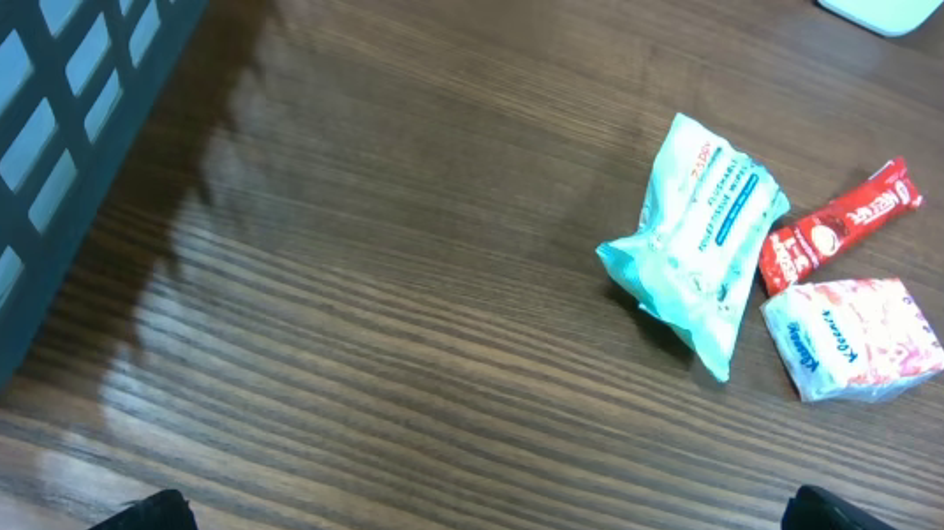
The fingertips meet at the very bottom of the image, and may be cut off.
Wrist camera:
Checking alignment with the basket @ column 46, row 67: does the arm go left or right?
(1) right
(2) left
2
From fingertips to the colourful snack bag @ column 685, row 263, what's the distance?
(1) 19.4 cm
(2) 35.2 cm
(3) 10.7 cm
1
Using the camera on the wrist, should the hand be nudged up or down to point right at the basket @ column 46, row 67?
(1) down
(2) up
2
